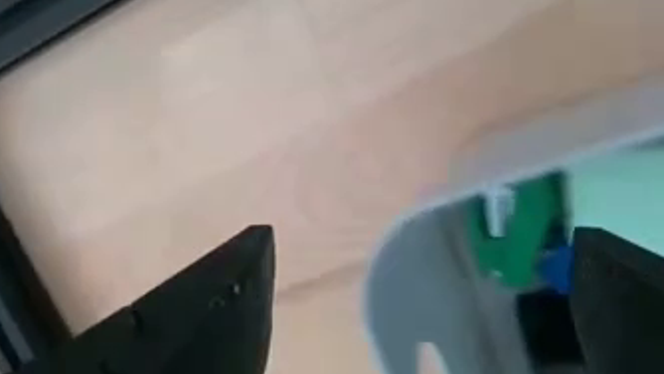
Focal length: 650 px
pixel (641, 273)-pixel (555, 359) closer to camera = Pixel (641, 273)
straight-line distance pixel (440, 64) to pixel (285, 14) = 5 cm
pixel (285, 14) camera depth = 20 cm
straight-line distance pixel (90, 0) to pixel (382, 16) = 10 cm
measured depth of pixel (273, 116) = 21 cm
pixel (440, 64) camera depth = 19 cm
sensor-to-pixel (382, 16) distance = 19 cm
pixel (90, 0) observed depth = 21 cm
